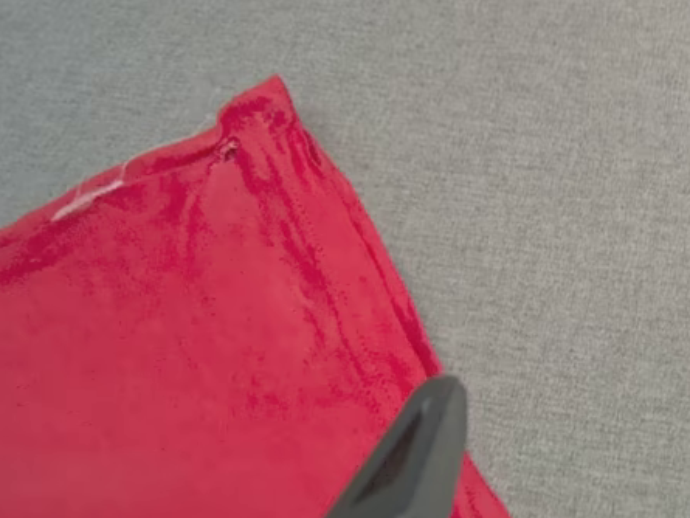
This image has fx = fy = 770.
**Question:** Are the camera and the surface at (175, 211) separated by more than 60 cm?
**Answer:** nope

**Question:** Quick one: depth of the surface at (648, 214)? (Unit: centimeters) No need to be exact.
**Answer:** 24

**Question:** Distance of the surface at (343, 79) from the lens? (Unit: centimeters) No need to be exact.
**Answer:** 31

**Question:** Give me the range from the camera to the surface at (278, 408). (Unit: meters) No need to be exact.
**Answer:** 0.24

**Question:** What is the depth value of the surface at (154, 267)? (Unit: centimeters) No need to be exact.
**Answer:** 28

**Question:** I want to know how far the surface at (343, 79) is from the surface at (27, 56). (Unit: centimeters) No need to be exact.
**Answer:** 13

